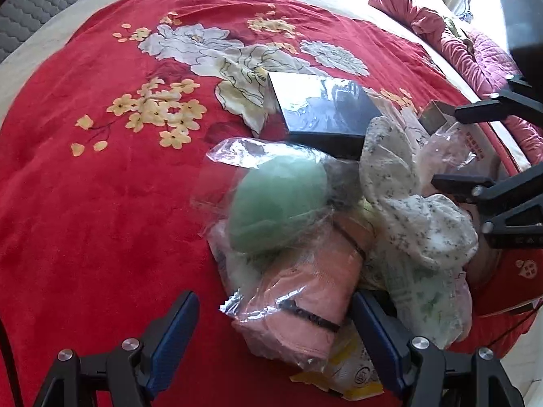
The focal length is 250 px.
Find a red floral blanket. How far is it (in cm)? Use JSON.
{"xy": [81, 239], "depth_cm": 11.6}
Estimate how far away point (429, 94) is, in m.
0.334
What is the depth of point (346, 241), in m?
0.119
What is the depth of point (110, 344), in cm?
10.1
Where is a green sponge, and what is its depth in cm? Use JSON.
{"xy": [280, 197], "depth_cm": 11.0}
